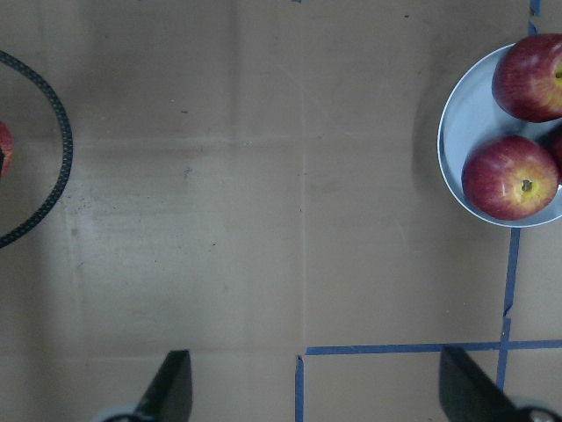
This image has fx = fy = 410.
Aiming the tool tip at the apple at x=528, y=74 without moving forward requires 19.7cm right and 15.6cm up.
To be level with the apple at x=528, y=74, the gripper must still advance 20.9cm.
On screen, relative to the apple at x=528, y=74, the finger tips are lower.
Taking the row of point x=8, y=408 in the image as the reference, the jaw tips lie above it.
